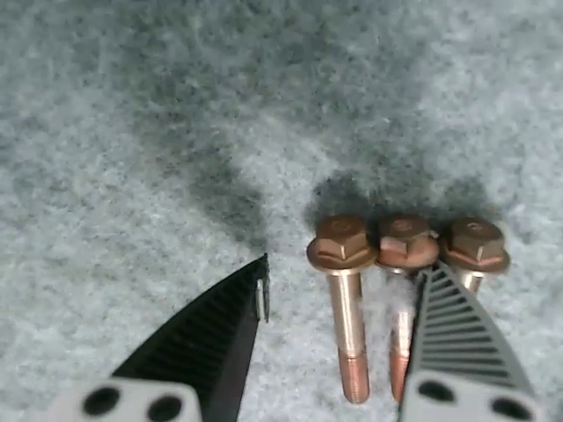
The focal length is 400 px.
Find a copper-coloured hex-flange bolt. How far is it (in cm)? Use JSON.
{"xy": [471, 245], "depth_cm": 11.4}
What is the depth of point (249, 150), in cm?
11.6
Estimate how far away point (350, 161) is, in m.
0.118
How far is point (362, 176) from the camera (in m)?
0.120
